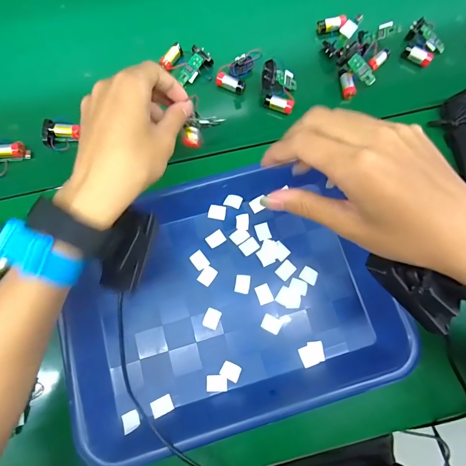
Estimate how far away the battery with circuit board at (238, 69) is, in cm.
40.4
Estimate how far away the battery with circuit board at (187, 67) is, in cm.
40.9
